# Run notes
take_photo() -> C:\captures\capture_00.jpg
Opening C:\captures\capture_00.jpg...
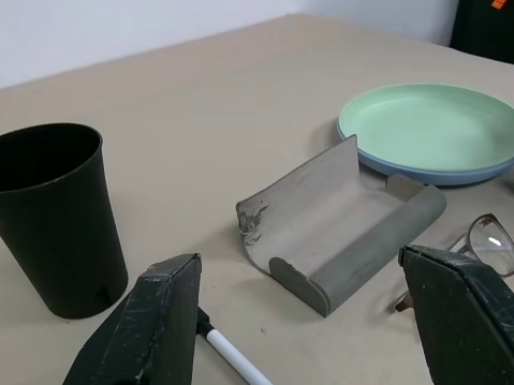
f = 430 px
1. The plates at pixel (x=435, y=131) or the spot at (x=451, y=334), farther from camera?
plates at pixel (x=435, y=131)
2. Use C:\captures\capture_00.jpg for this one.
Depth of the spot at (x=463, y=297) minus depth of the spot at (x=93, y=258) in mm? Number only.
-180
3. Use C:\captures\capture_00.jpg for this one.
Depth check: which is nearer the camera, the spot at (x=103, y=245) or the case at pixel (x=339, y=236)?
spot at (x=103, y=245)
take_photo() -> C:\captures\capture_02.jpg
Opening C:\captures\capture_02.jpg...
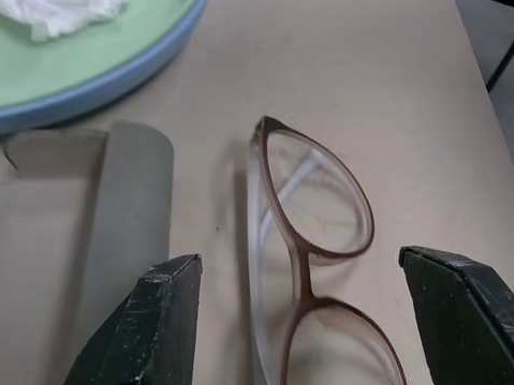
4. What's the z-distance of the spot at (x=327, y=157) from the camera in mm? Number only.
162
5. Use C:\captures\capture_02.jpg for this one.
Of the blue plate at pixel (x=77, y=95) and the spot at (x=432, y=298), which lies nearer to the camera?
spot at (x=432, y=298)
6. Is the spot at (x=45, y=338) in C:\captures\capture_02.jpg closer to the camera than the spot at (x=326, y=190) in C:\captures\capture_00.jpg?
Yes.
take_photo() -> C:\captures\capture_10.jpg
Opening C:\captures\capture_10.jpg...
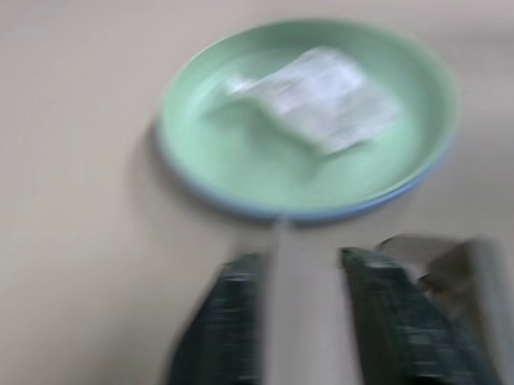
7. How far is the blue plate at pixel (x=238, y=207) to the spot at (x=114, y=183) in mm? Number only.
89
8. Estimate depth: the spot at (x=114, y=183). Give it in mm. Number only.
265
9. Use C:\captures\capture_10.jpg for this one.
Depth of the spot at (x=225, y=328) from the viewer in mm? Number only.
70
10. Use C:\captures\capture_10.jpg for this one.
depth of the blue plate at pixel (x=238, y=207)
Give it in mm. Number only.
227
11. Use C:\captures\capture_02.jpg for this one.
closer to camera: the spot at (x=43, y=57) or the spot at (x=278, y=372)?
spot at (x=278, y=372)
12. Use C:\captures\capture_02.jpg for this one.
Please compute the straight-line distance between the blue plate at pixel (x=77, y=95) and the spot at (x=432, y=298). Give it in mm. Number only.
138
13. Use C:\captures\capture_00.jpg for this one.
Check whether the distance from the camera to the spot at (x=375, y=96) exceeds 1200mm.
No.
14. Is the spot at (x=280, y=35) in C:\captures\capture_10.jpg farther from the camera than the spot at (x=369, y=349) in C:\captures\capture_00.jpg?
Yes.
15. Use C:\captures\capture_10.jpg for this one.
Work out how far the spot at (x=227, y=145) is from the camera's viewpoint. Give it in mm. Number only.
272
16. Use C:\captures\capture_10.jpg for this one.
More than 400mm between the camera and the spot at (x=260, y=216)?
No.
